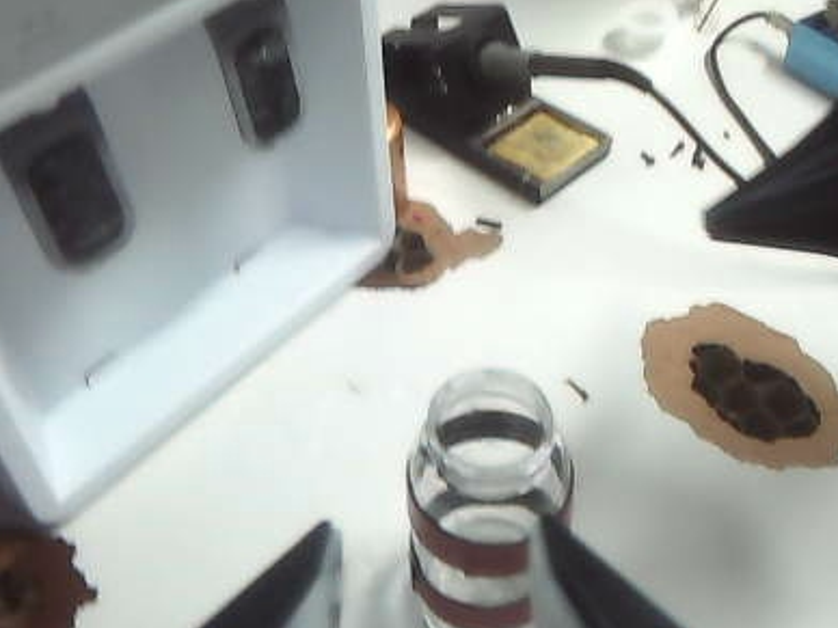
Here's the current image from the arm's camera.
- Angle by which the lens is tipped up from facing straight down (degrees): 43
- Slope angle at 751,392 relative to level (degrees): 0
